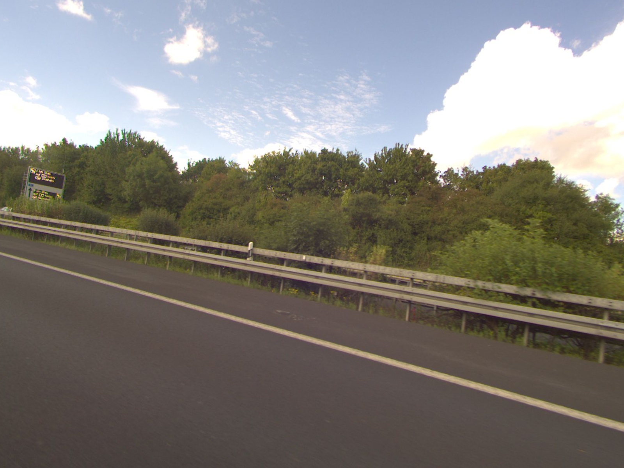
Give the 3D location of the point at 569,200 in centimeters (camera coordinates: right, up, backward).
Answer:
(2102, 263, -3122)

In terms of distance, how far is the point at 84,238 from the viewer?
17100mm

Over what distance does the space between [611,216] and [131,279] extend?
41550mm

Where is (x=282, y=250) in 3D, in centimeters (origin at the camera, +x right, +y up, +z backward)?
(-98, -54, -1276)

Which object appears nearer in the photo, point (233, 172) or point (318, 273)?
point (318, 273)

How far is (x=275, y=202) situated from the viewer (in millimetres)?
40523

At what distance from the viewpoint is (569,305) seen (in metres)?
8.51

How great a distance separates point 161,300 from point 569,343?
951 cm

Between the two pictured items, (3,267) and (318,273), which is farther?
(318,273)

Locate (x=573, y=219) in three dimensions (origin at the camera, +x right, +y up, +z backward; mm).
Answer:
(20783, 1115, -30291)

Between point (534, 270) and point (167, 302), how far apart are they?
306 inches

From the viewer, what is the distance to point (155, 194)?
47843 mm

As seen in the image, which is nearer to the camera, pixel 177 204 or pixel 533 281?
pixel 533 281

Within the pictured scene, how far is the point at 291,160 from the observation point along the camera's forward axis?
49.0 meters

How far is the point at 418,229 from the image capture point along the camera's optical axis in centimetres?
3252

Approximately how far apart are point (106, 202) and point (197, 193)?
64.5ft

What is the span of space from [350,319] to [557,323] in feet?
13.8

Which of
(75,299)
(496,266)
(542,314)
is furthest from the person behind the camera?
(496,266)

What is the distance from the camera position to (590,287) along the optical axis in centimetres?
802

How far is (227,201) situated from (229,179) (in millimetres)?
6138

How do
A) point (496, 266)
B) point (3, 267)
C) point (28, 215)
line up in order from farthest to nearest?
point (28, 215) > point (3, 267) > point (496, 266)

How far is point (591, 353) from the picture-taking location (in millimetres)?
8168

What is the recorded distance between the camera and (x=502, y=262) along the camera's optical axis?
8862 millimetres
